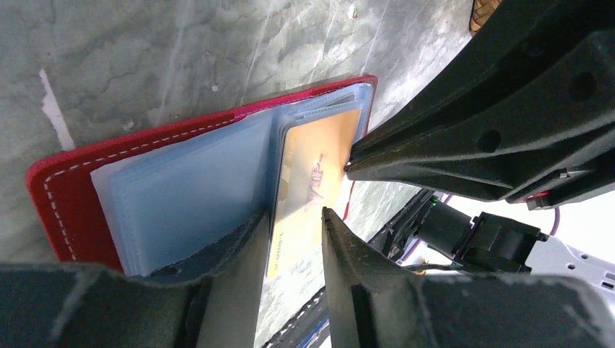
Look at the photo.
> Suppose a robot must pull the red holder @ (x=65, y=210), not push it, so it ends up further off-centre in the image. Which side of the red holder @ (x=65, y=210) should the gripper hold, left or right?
left
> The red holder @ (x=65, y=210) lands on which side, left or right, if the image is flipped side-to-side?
right
